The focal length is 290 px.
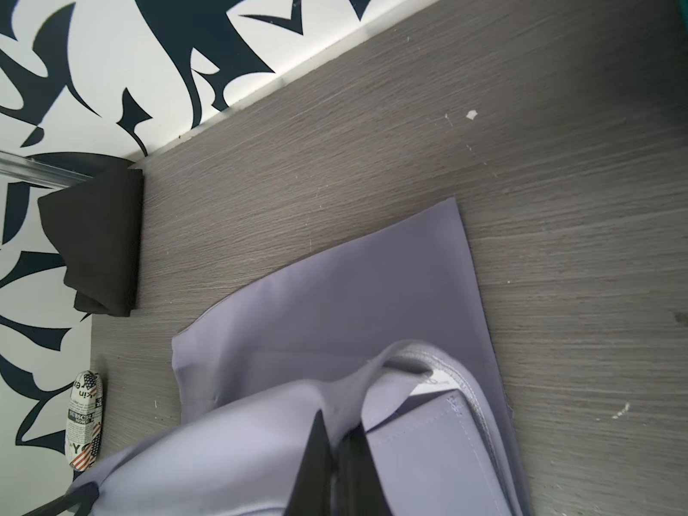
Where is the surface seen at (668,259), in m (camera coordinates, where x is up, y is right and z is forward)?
(-0.001, 0.187, 0.170)

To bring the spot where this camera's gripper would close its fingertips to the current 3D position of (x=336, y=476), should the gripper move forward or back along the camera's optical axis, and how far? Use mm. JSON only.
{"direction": "back", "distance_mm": 23}

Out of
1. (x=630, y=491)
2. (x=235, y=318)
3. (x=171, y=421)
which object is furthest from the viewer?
(x=171, y=421)

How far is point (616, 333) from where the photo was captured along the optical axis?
178mm

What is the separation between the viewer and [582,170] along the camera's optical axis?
194 millimetres

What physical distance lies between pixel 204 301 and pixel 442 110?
351 millimetres

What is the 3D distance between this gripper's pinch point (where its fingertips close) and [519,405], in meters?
0.168

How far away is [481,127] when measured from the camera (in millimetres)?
228

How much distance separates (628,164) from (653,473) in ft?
0.555

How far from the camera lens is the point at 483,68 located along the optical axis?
0.760ft

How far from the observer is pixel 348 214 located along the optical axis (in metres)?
0.284

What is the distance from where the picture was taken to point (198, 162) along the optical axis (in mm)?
420

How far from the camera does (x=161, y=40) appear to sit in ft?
1.071

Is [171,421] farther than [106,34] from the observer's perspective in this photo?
Yes

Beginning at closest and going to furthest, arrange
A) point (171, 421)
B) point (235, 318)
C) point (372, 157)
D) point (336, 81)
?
1. point (372, 157)
2. point (336, 81)
3. point (235, 318)
4. point (171, 421)

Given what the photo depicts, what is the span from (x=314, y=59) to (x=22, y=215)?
63.5 centimetres

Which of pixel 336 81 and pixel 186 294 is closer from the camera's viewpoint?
pixel 336 81

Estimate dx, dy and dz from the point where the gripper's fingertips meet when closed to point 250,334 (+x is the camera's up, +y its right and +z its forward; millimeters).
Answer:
(-31, -106, 239)

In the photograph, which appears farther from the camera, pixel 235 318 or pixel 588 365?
pixel 235 318

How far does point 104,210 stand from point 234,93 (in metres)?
0.279

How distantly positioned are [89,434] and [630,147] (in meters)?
0.769

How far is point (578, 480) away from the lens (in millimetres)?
181

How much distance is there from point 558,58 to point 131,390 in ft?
2.151

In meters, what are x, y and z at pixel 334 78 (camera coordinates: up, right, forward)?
(0.177, -0.010, 0.307)

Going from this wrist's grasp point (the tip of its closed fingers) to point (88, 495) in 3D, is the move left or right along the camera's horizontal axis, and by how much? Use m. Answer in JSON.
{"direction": "left", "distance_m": 0.260}

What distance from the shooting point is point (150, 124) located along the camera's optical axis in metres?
0.463

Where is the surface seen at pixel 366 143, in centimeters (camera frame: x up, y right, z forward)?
(10.4, 2.1, 28.0)
